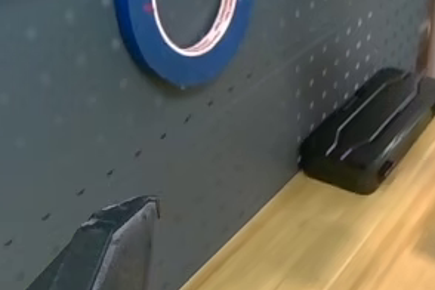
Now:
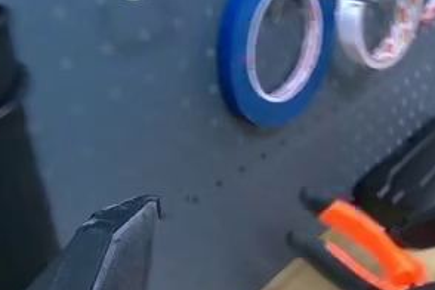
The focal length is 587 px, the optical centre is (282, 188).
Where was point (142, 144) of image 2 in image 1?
[32, 112]
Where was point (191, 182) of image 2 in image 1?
[101, 153]
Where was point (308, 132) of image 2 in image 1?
[238, 90]
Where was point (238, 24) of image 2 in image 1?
out of view
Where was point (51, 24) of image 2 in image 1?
out of view
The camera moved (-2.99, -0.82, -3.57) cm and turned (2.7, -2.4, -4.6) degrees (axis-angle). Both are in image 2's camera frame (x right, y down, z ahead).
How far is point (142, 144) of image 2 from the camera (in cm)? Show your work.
Same point in image 1: (32, 112)
Lens distortion: small
Corrected for the turn = (32, 112) rotated by (-2.7, 2.4, 4.6) degrees = (67, 123)
Shift in x = 67 - 142 = -75 px
Pixels from centre = 67 - 282 = -215 px
Depth = (focal length · move right - pixels from centre · move ahead) / shift = (587 · (-2.99) - (-215) · (-3.57)) / (-75) = (-1755.13 - 767.55) / (-75) = -2522.68 / (-75) = 33.6 cm
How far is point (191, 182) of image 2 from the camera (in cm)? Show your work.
Same point in image 1: (101, 153)
Lens distortion: small
Corrected for the turn = (101, 153) rotated by (-2.7, 2.4, 4.6) degrees = (130, 168)
Shift in x = 130 - 191 = -61 px
Pixels from centre = 130 - 282 = -152 px
Depth = (focal length · move right - pixels from centre · move ahead) / shift = (587 · (-2.99) - (-152) · (-3.57)) / (-61) = (-1755.13 - 542.64) / (-61) = -2297.77 / (-61) = 37.7 cm
